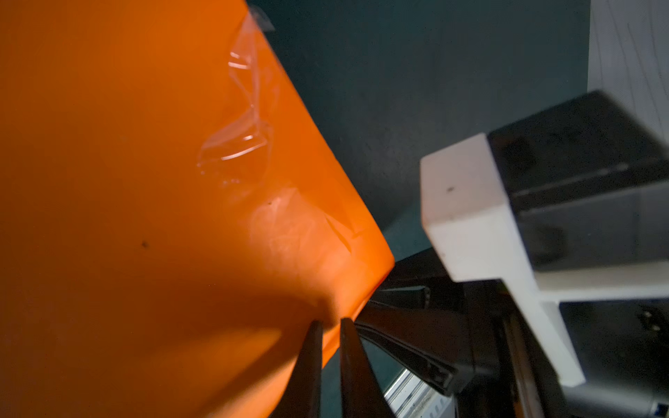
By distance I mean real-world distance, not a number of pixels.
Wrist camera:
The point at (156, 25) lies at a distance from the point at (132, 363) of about 8 cm.
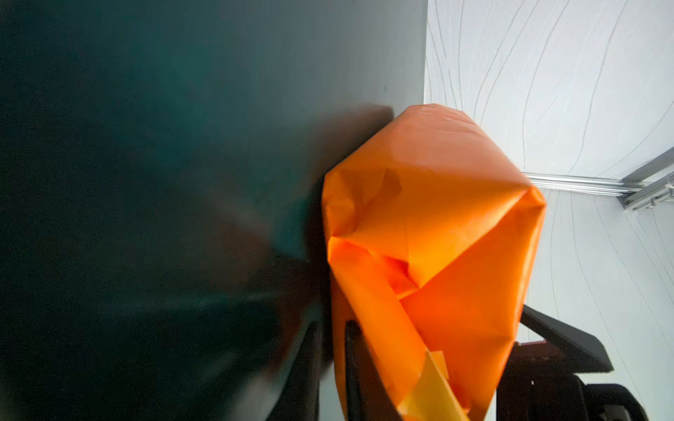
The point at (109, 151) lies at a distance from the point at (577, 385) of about 21 cm.
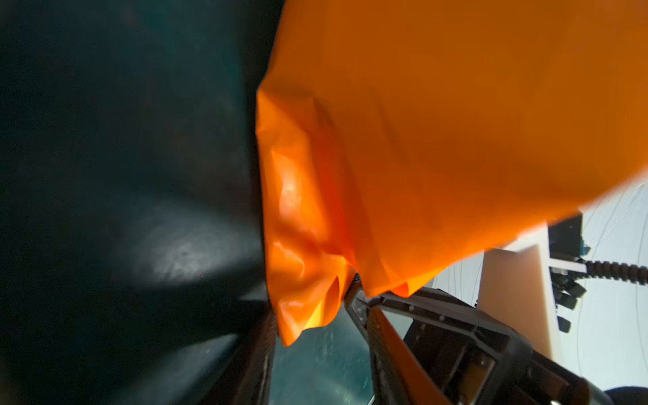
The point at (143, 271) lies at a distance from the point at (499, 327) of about 16 cm.
